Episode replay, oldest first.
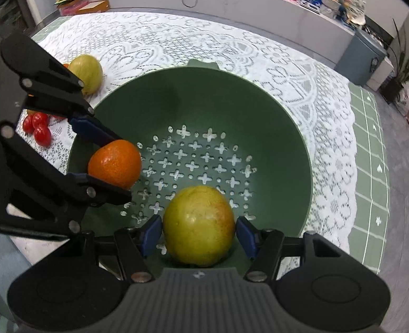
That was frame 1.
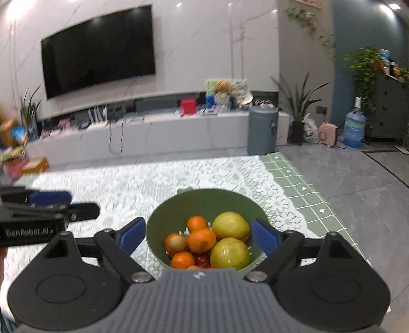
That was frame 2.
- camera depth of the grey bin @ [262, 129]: 58.9 inches
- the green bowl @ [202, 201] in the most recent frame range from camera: 15.0 inches
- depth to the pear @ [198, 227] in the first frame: 4.9 inches
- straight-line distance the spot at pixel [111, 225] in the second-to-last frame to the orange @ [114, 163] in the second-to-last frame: 2.5 inches
